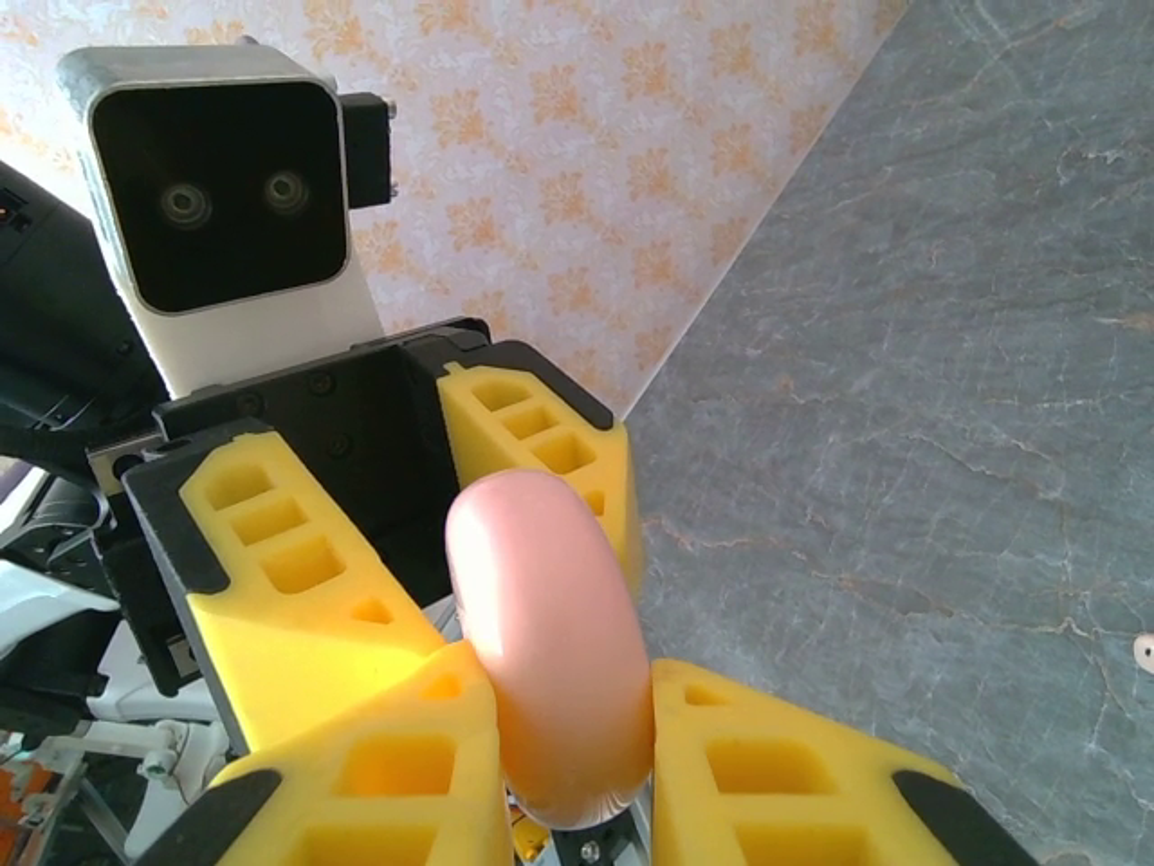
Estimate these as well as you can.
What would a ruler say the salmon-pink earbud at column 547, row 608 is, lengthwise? 44mm
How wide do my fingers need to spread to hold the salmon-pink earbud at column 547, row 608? 19mm
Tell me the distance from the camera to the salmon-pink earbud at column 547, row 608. 81mm
